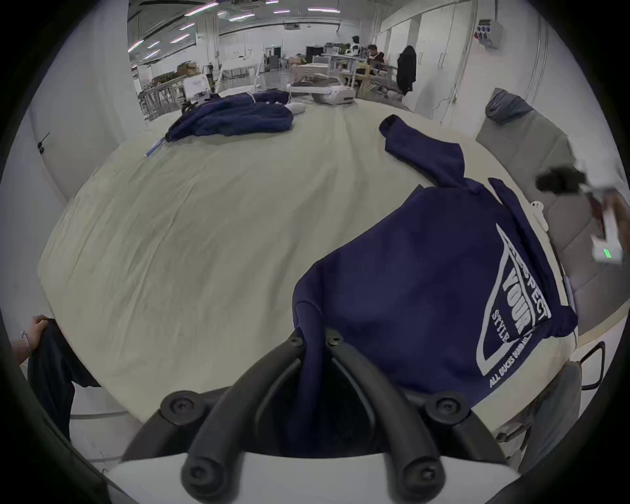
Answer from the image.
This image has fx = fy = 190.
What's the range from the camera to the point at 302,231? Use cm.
21.8 centimeters

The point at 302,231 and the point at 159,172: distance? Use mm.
362 millimeters

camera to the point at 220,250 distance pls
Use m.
0.198 meters

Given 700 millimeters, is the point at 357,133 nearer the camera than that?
yes

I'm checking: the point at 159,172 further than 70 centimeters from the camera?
no

